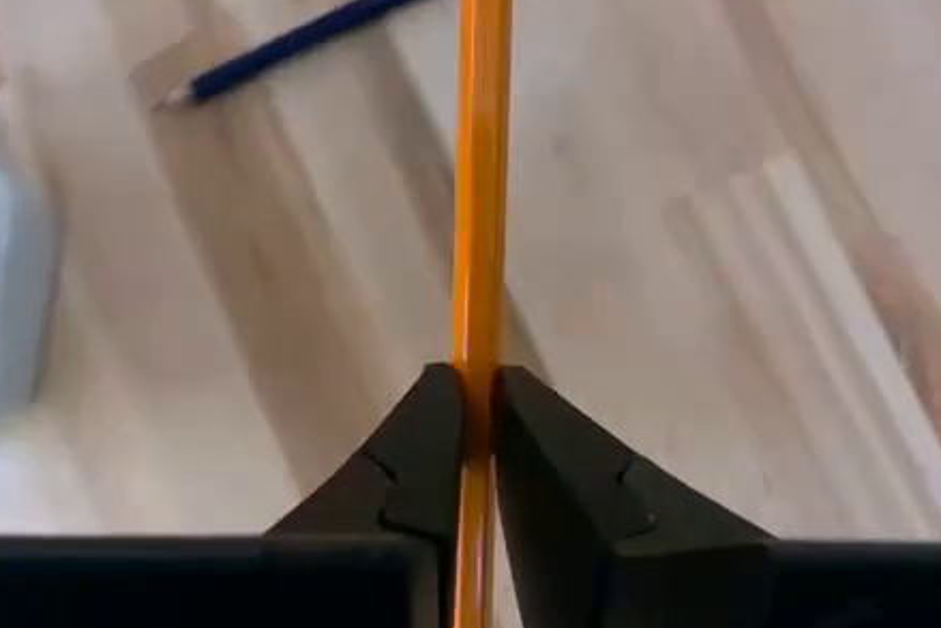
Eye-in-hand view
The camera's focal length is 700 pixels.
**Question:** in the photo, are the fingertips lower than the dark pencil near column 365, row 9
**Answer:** Yes.

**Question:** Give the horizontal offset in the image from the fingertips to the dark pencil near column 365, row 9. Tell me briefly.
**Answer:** Just about 0.029m to the left.

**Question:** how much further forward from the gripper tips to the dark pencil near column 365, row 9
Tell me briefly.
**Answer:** Something like 0.137m.

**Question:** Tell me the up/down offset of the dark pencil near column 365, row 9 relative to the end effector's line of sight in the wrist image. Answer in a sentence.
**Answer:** Move 0.061m up.

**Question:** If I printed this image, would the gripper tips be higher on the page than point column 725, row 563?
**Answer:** Yes.

